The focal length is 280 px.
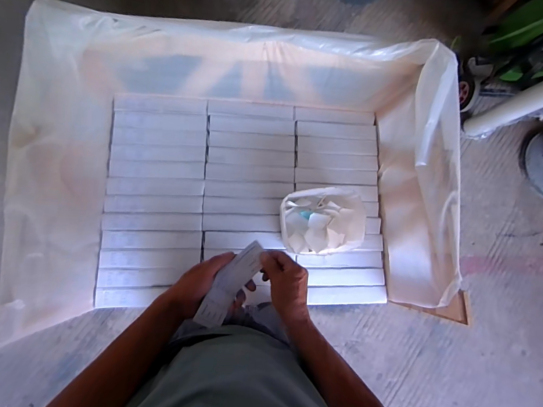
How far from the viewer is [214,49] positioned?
0.792 m

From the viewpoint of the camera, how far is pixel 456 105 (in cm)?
76.5

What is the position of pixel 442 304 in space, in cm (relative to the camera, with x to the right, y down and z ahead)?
(43.7, 25.8, 72.5)

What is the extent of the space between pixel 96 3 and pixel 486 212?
8.392 ft

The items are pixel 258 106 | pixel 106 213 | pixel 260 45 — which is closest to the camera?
pixel 260 45

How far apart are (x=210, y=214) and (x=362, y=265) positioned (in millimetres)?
569

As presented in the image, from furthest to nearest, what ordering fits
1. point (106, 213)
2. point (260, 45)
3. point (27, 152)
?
point (106, 213) > point (260, 45) > point (27, 152)

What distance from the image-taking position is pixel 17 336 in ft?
1.861

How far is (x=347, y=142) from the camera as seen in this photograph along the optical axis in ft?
3.541

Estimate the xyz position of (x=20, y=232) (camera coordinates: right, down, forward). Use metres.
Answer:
(-0.530, 0.062, 0.596)

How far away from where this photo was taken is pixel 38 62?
0.631m

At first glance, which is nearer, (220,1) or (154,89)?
(154,89)

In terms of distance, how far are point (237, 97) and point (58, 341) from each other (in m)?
1.352

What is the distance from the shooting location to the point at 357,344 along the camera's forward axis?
1.485m

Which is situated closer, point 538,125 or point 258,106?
point 258,106

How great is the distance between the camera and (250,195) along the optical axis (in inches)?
39.64

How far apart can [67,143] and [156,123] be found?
0.337 m

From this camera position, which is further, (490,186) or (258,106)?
(490,186)

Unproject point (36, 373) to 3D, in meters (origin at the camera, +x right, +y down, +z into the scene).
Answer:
(-1.053, 0.762, 1.268)

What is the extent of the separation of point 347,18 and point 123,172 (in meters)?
1.535

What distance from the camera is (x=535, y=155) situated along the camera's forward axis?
1.751m

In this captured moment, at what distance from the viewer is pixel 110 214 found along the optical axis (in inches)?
36.06

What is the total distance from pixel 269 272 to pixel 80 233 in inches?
23.69
